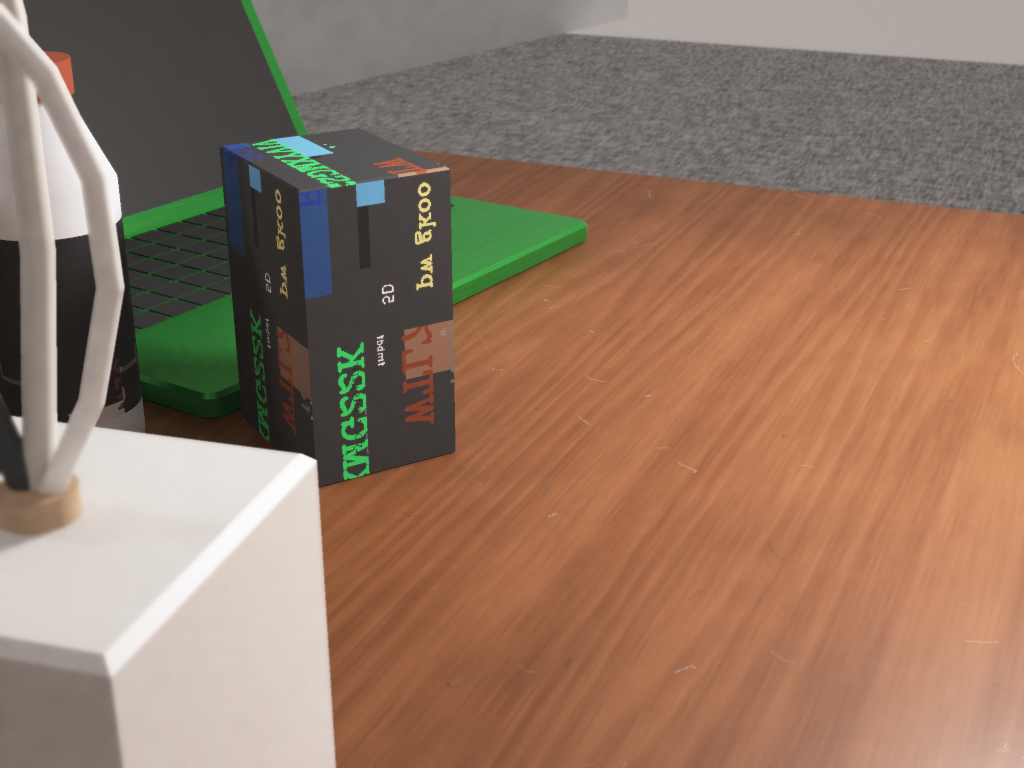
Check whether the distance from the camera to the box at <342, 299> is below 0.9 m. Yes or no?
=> Yes
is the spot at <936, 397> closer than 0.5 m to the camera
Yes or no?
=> No
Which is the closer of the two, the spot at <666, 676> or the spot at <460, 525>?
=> spot at <666, 676>
